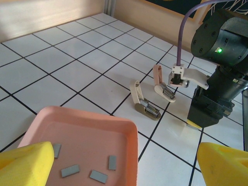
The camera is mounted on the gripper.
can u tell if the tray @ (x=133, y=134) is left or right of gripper My answer: right.
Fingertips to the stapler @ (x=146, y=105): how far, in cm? Looks like 27.4 cm.
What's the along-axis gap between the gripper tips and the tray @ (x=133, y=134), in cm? Around 15.9 cm to go.
